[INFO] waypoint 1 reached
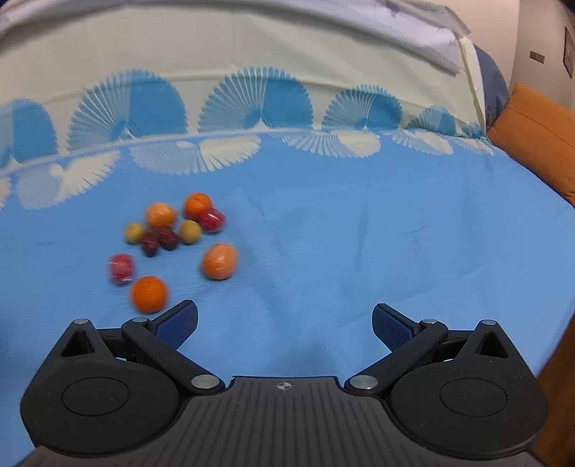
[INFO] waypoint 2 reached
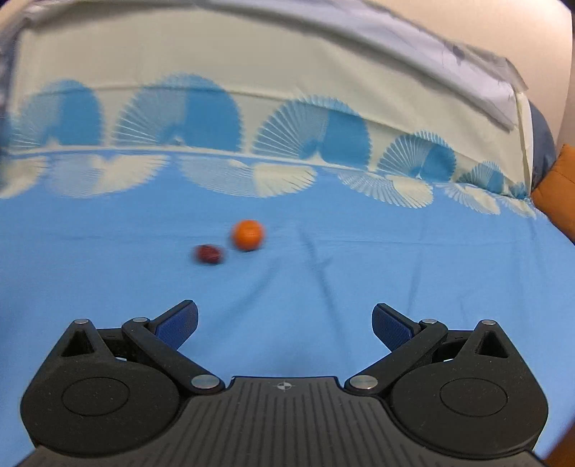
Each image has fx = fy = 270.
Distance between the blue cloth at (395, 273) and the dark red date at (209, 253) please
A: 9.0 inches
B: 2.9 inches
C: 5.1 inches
A
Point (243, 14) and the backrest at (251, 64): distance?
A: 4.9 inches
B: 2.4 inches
A
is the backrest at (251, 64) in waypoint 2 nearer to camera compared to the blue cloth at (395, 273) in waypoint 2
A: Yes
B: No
B
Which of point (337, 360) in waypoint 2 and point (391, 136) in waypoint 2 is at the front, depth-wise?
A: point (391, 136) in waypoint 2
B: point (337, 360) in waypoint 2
B
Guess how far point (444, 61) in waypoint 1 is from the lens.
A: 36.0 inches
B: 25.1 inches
B
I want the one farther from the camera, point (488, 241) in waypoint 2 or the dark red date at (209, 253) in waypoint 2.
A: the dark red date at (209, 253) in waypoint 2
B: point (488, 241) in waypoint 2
B
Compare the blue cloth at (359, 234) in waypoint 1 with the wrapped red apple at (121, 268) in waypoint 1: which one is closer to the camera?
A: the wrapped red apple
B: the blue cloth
A
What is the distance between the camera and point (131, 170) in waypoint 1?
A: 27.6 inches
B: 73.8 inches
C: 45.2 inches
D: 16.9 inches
D
